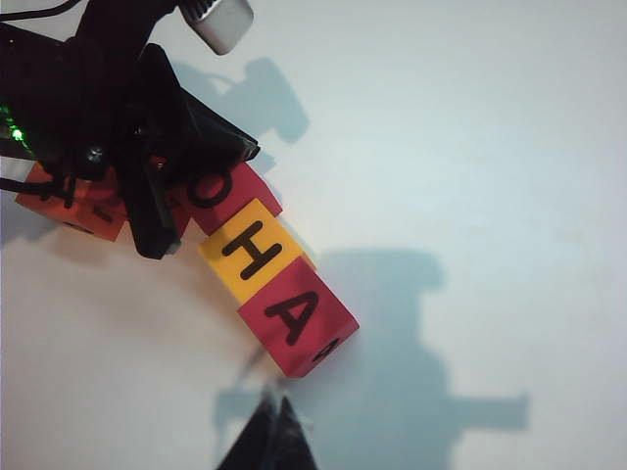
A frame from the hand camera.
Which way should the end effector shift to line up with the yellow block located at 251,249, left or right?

The answer is left.

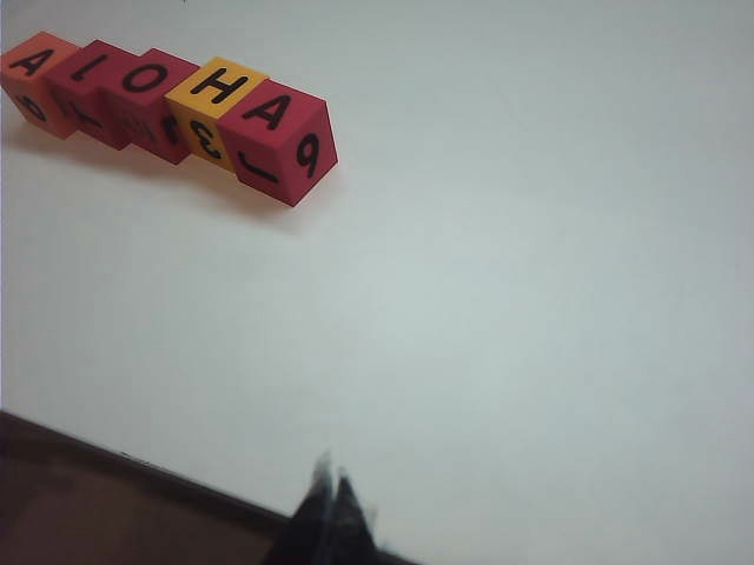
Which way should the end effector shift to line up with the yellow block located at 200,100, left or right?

The answer is left.

